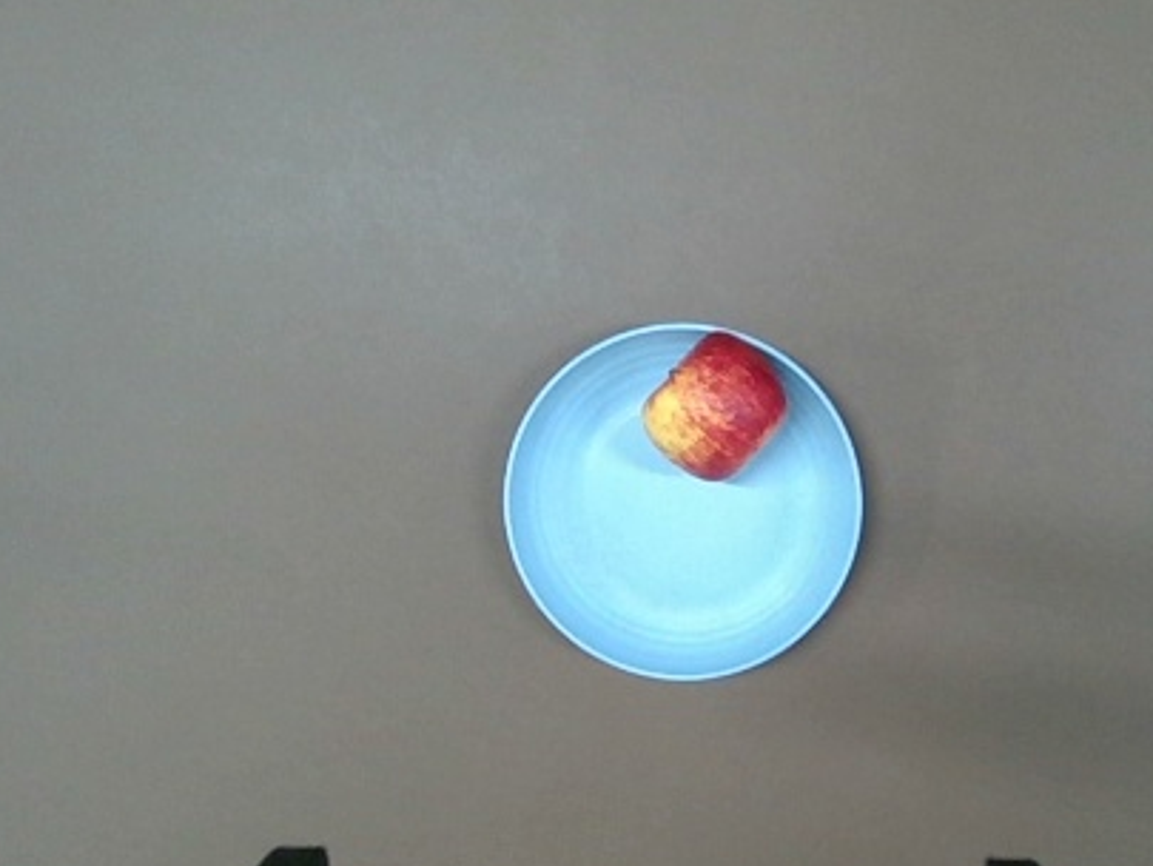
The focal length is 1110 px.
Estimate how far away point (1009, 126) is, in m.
0.601
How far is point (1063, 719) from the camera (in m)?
0.643
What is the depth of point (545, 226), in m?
0.621
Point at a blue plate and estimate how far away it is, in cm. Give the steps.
Location: (661, 579)
Edges: (505, 501), (864, 501)
Span in the image = 864 - 505 = 359 px
True span ≈ 20.0 cm
Distance from the camera = focal length * true span / span in the image = 1110 * 20.0 / 359 = 61.8 cm
